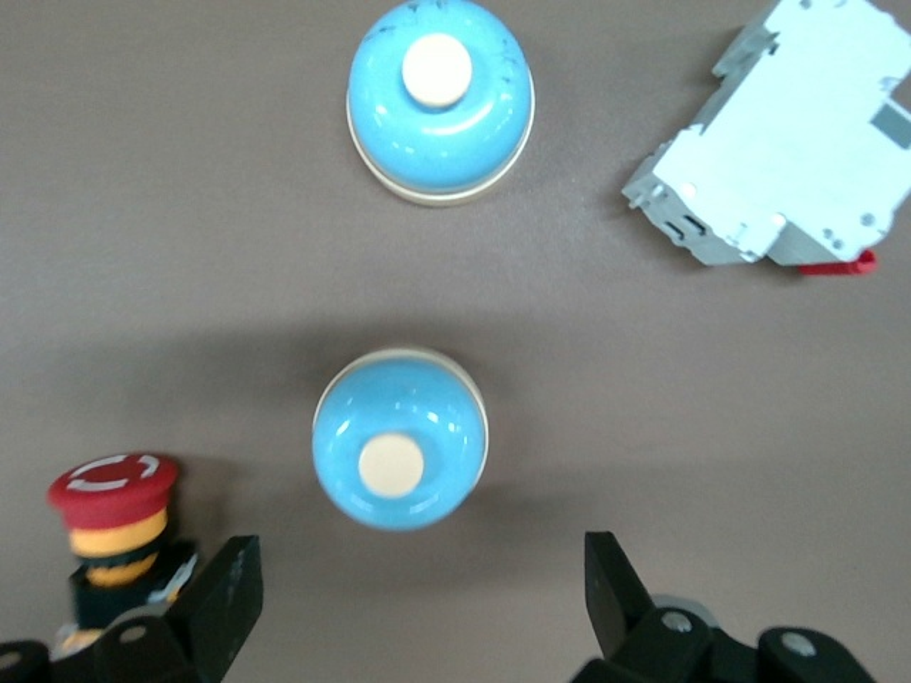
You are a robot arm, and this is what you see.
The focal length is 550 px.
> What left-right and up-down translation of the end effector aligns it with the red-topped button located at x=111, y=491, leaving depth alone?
4.1 in to the left and 0.3 in up should do it.
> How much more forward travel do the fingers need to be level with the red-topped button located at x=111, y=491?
0.7 in or so.
